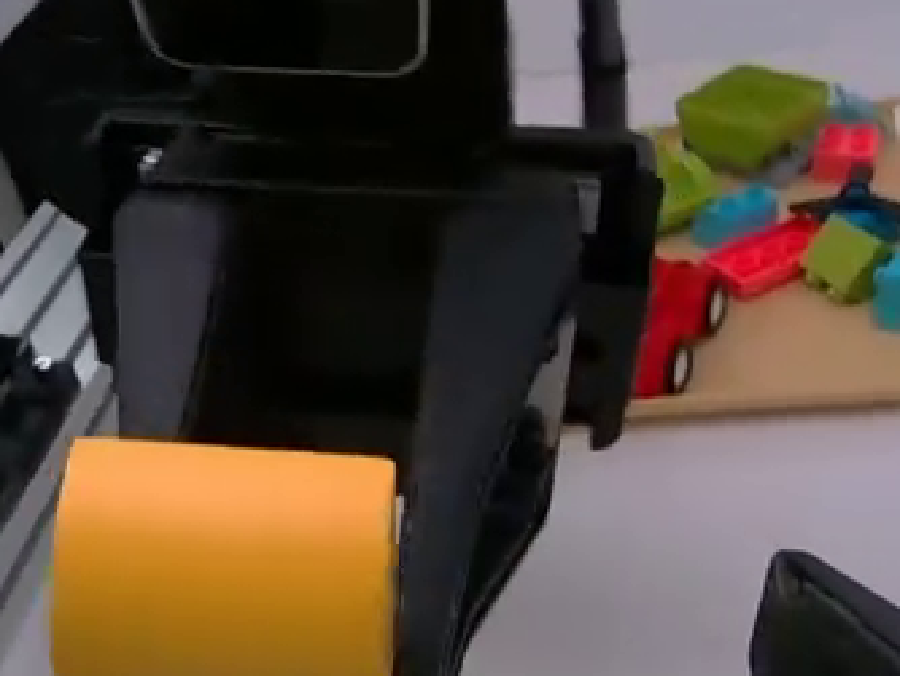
**Question:** How far would the fingers have to move in a straight line to touch the curved yellow block? In cm, please. Reply in plain English.
**Answer:** My estimate: 1.0 centimeters.

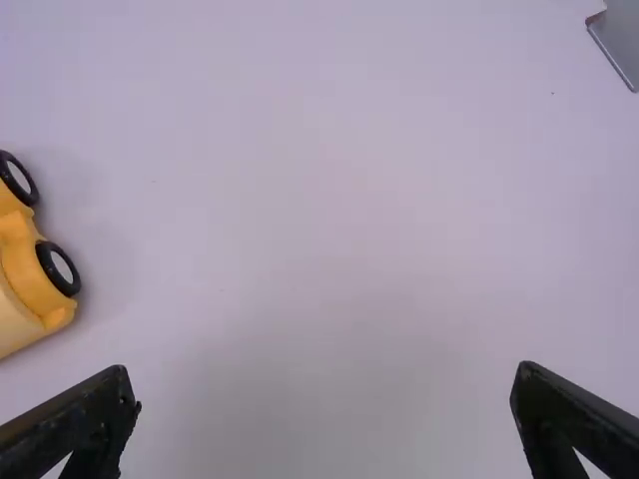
**Question:** How far would the fingers have to move in a straight line to touch the yellow vehicle? In cm, please. Reply in plain English.
**Answer:** My estimate: 12.7 centimeters.

